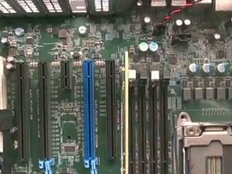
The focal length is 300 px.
* **depth at the square silver CPU socket at (214,165):** 27 cm
* **pixel (140,129) camera range:** 28 cm
* **line length the large green motherboard at (64,78) to the square silver CPU socket at (214,165):** 16 cm
* **the large green motherboard at (64,78) distance from viewpoint:** 27 cm
* **pixel (140,129) → pixel (186,42) length:** 9 cm
* **pixel (198,14) z distance from camera:** 28 cm
